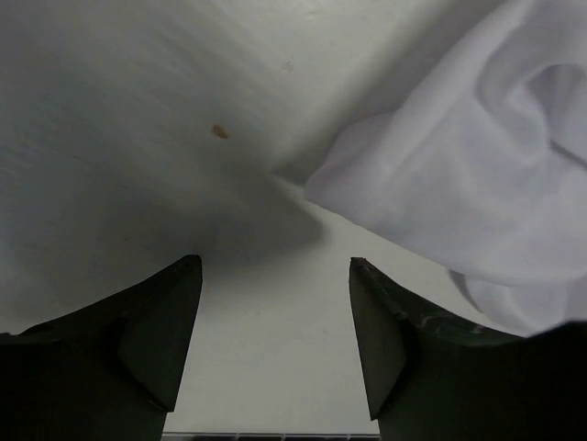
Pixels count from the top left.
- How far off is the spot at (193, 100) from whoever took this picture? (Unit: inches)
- 4.4 inches
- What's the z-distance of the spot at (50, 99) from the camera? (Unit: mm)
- 100 millimeters
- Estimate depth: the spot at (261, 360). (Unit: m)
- 0.225 meters
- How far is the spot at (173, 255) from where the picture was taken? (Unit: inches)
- 5.9 inches
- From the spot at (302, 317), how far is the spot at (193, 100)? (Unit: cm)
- 13.7 centimeters
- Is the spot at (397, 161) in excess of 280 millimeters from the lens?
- no
